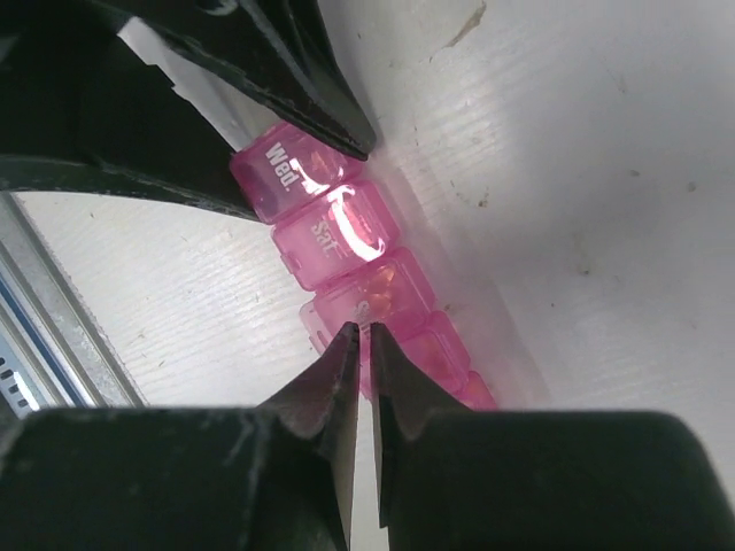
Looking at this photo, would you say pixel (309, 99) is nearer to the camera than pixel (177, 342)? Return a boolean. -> true
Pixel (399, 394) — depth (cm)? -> About 8.7 centimeters from the camera.
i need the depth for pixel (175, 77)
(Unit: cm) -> Somewhere near 18.2 centimeters.
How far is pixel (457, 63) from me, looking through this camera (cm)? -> 14.6 centimeters, roughly.
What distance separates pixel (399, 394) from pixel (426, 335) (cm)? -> Best guess: 7.2 centimeters.
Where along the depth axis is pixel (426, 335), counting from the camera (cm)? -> It's roughly 15.7 centimeters from the lens.
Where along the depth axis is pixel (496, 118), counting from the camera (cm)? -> Maybe 14.8 centimeters.
